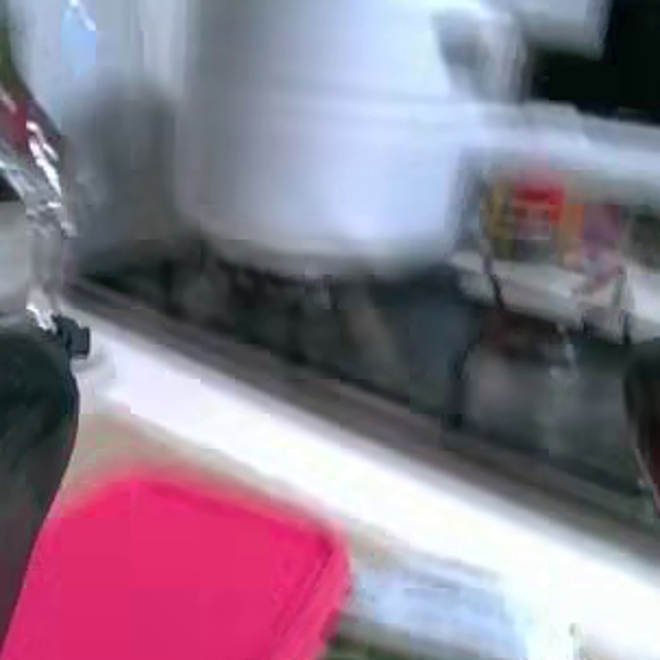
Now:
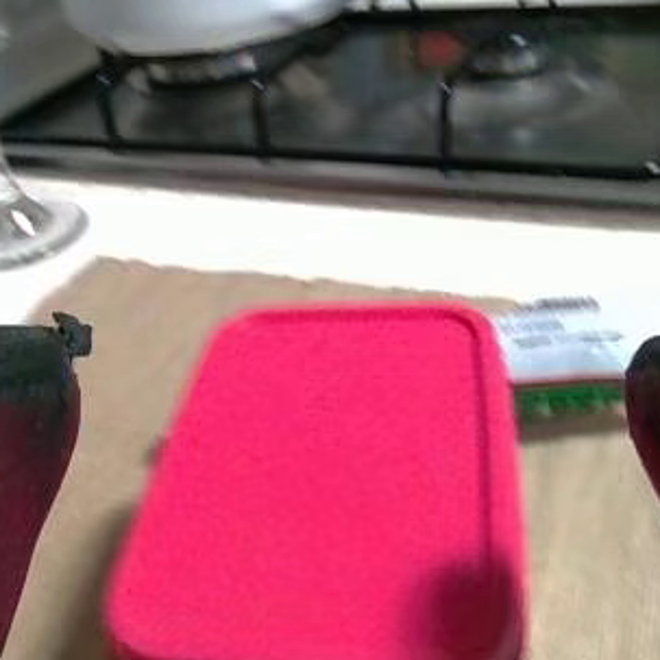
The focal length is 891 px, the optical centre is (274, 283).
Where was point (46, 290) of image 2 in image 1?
hidden
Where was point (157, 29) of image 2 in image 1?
[237, 219]
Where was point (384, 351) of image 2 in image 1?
[245, 530]
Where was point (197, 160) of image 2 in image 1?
[227, 342]
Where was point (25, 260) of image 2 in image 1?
hidden
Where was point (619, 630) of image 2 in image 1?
out of view
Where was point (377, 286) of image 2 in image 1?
[332, 506]
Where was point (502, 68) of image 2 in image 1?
[537, 350]
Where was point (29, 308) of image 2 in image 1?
hidden
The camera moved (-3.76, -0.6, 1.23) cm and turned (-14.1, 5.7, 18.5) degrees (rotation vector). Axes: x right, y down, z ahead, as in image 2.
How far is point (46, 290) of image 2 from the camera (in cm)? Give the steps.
Match in image 1: hidden, so can't triangulate
Depth ≈ 36.7 cm
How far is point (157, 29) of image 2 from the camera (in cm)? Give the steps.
Match in image 1: (237, 219)
Lens distortion: small
Corrected for the turn = (237, 219) rotated by (14.1, -5.7, -18.5) degrees = (89, 23)
Parallax in x = 89 − 157 = -68 px
Pixels from centre = 89 − 274 = -185 px
Depth = (focal length × move right − pixels from centre × move ahead) / parallax = (891 × (-3.76) − (-185) × 1.23) / (-68) = (-3350.16 − (-227.55)) / (-68) = -3122.61 / (-68) = 45.9 cm
